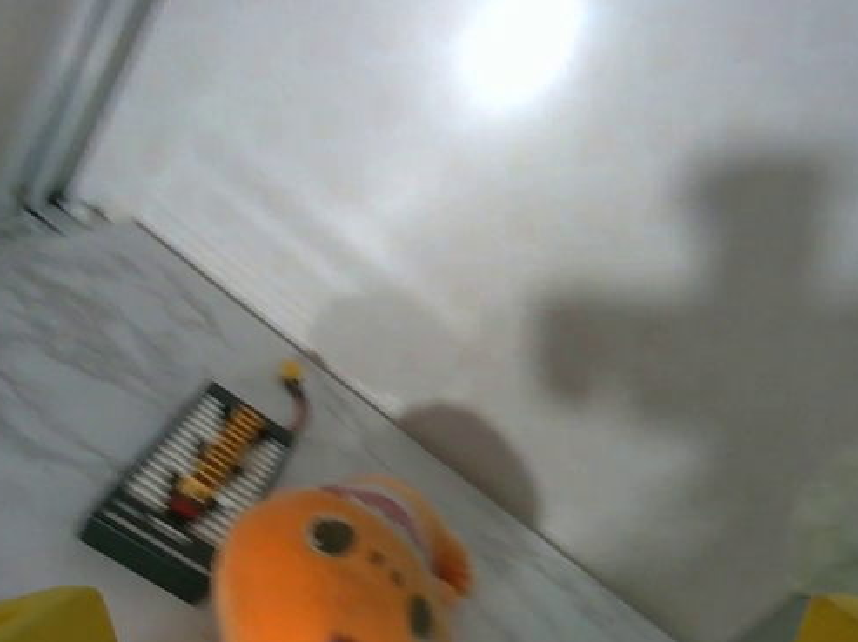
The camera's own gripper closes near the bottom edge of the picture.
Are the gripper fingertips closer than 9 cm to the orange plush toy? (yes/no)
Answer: No
